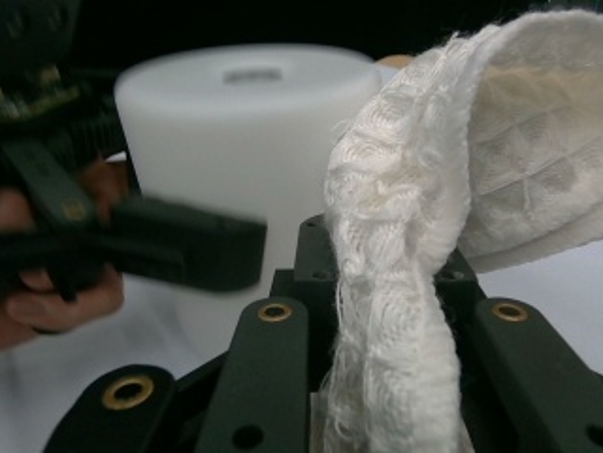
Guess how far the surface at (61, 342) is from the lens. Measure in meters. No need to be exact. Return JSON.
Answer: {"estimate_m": 0.26}
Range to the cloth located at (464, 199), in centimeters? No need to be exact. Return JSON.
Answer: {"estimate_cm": 8}
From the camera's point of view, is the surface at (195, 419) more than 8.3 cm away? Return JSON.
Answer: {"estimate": false}
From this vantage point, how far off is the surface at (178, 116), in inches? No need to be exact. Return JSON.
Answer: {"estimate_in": 5}
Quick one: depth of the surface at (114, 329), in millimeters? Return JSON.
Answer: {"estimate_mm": 259}
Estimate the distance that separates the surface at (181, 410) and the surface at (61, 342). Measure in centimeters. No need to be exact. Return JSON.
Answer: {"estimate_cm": 24}
